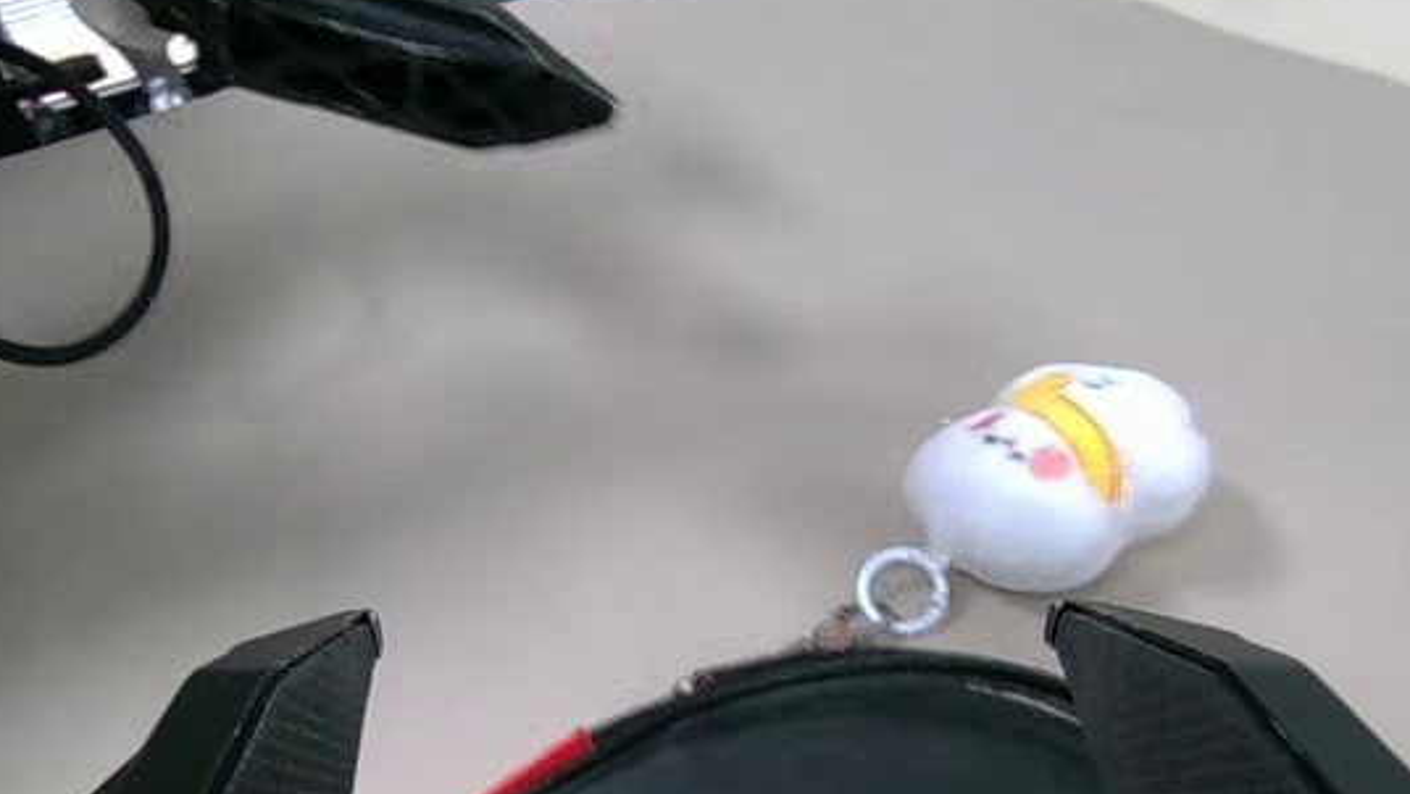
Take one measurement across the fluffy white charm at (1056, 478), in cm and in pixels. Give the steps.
True span ~ 8.7 cm
Endpoints: (862, 602), (1182, 399)
Apparent span = sqrt((1182 - 862)**2 + (602 - 399)**2) = 379 px
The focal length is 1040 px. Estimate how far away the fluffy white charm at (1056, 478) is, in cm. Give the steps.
Depth = focal length * true span / apparent span = 1040 * 8.7 / 379 = 23.9 cm
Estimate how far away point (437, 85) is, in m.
0.203
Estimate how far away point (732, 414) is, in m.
0.305
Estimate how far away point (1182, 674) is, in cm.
8.2
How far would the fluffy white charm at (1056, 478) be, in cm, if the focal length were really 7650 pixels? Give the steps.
Depth = focal length * true span / apparent span = 7650 * 8.7 / 379 = 175.6 cm
